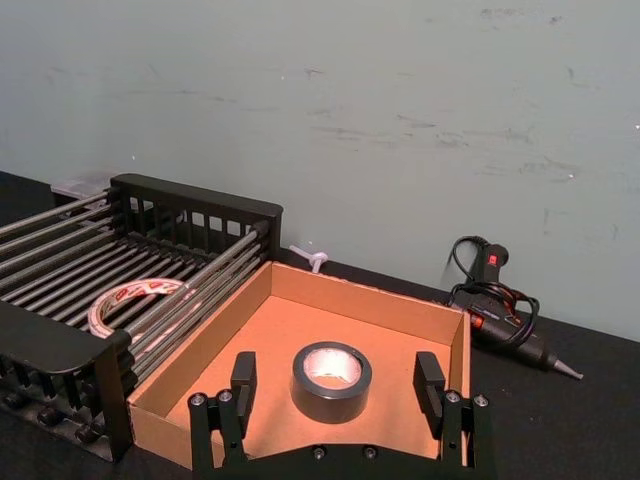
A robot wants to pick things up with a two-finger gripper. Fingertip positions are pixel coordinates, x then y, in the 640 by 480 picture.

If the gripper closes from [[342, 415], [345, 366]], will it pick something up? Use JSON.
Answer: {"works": false, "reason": "too_narrow"}

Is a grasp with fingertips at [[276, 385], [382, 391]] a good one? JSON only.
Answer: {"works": true}

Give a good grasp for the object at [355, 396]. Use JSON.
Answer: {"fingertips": [[278, 381], [382, 395]]}

